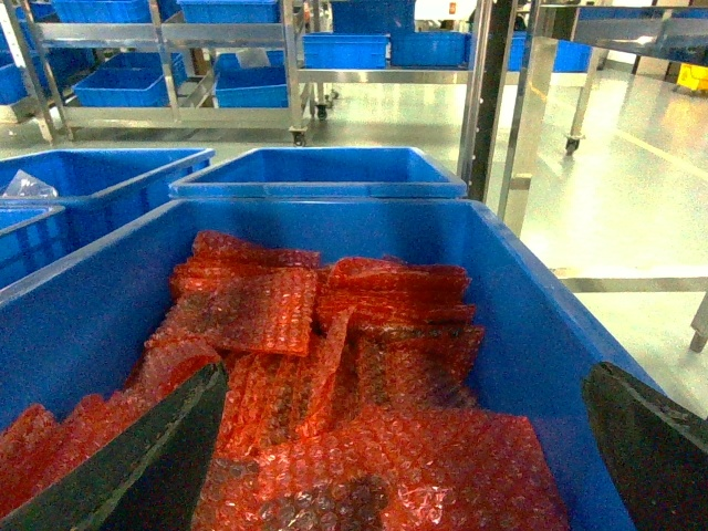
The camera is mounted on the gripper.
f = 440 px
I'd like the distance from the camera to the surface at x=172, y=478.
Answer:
3.0 inches
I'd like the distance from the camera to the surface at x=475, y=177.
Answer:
30.8 inches
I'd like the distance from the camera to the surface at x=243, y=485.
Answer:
8.8 inches
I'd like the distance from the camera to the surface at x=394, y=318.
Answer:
16.1 inches
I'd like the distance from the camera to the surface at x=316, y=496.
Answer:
8.5 inches
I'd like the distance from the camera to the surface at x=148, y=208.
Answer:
26.1 inches
